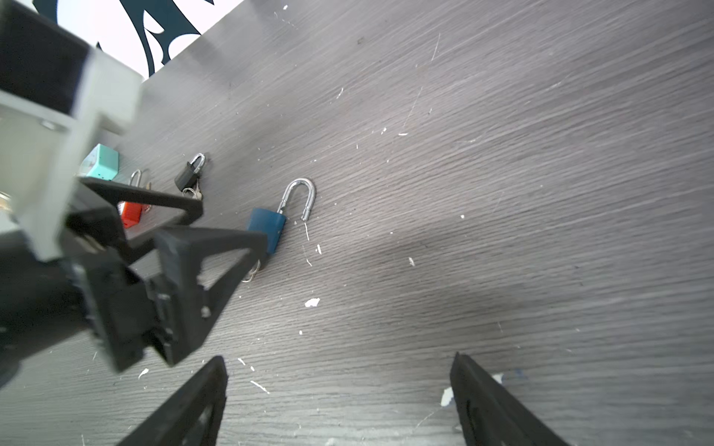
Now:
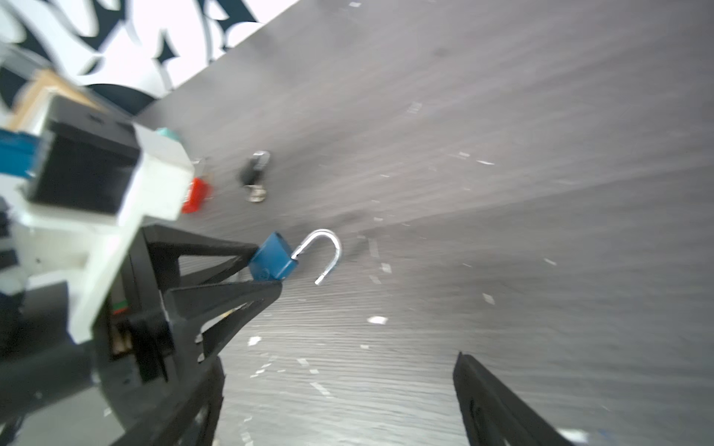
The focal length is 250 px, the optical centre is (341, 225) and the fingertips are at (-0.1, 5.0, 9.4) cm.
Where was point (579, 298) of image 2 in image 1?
[488, 245]
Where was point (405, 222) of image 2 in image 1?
[334, 201]
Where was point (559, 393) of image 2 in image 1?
[477, 341]
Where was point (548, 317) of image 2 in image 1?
[463, 269]
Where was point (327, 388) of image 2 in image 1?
[265, 384]
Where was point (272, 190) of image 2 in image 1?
[210, 191]
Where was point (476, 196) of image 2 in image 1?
[395, 165]
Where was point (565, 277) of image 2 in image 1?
[475, 228]
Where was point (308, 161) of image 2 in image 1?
[245, 158]
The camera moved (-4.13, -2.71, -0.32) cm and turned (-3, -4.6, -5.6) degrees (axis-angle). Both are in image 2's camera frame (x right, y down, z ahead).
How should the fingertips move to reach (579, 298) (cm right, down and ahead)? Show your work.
Match in image 1: (488, 245)
Lens distortion: small
With the camera's turn undone = (488, 245) rotated by (3, 4.6, 5.6) degrees = (513, 249)
Disparity in x = 513 - 579 = -66 px
Pixels from centre = 513 - 341 = 172 px
Depth = (focal length * move right - pixels from centre * move ahead) / disparity = (250 * (-4.13) - 172 * (-0.32)) / (-66) = (-1032.5 - (-55.04)) / (-66) = -977.46 / (-66) = 14.8 cm
Right of the camera ≈ 14.1 cm
Down from the camera ≈ 4.1 cm
From the fingertips = (right, down, depth) - fingertips = (14.1, 4.1, 14.8) - (-0.1, 5.0, 9.4) = (14.2, -0.9, 5.4) cm
Between the fingers? no
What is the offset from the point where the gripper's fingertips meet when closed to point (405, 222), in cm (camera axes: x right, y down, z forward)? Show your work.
Match in image 1: (334, 201)
Lens distortion: small
With the camera's turn undone = (334, 201) rotated by (3, 4.6, 5.6) degrees = (357, 188)
Disparity in x = 357 - 405 = -48 px
Pixels from centre = 357 - 341 = 16 px
Depth = (focal length * move right - pixels from centre * move ahead) / disparity = (250 * (-4.13) - 16 * (-0.32)) / (-48) = (-1032.5 - (-5.12)) / (-48) = -1027.38 / (-48) = 21.4 cm
Right of the camera = (x - centre x) * depth / focal length = (405 - 341) * 21.4 / 250 = 5.5 cm
Down from the camera = (y - centre y) * depth / focal length = (222 - 225) * 21.4 / 250 = -0.3 cm
From the fingertips = (right, down, depth) - fingertips = (5.5, -0.3, 21.4) - (-0.1, 5.0, 9.4) = (5.6, -5.3, 12.0) cm
Between the fingers? no
